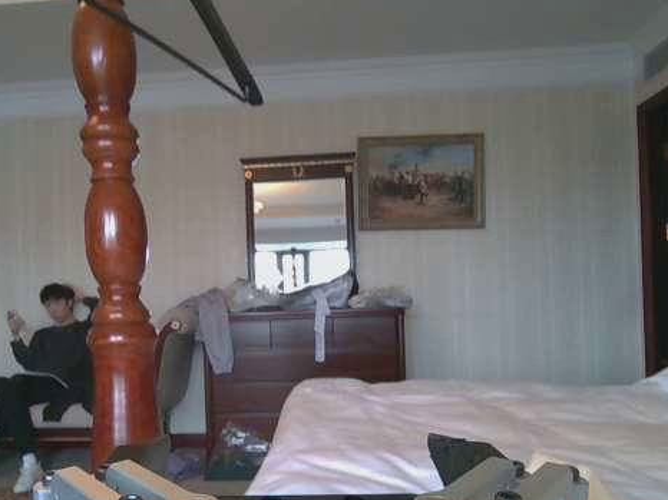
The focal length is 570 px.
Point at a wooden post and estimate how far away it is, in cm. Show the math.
Position in the image: (122, 337)
Endpoints: (85, 236), (147, 233)
Size in pixels = sqrt((147 - 85)**2 + (236 - 233)**2) = 62 px
True size ~ 7.6 cm
Depth = focal length * true size / size in pixels = 570 * 7.6 / 62 = 69.9 cm
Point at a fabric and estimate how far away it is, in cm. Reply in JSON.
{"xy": [651, 434], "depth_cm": 93.3}
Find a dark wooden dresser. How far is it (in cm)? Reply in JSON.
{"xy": [364, 338], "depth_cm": 321.7}
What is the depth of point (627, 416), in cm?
117.8
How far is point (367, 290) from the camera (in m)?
3.36
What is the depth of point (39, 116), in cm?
389.5
